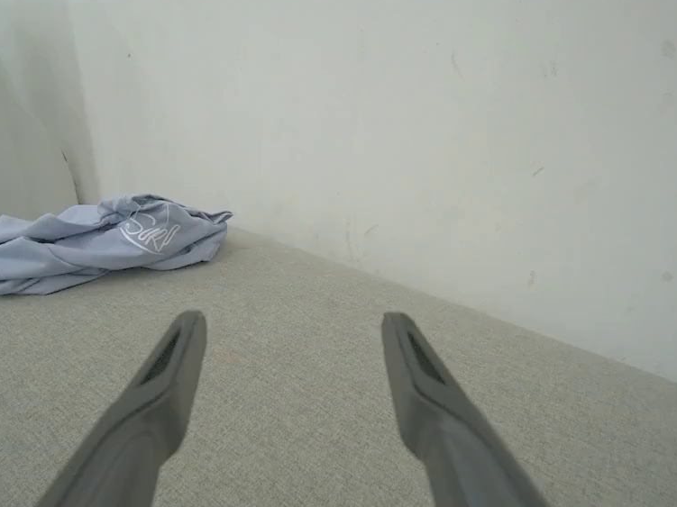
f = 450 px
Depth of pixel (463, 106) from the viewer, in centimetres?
54.1 cm

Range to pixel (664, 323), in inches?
19.7 in

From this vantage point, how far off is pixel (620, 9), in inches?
17.1 in

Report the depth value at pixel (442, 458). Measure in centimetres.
7.3 cm

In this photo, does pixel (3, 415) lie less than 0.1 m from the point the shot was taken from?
no

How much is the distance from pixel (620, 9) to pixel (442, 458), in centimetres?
50.9 cm

